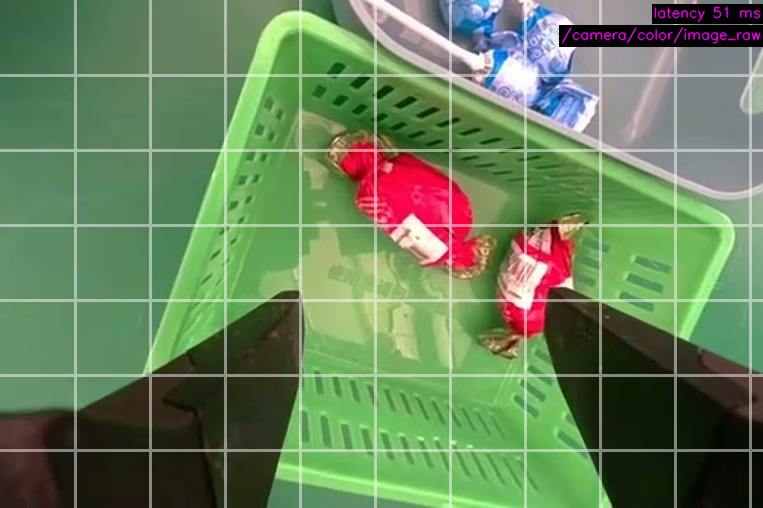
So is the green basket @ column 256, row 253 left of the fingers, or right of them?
left
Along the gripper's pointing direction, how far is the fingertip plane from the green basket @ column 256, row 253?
about 0.062 meters
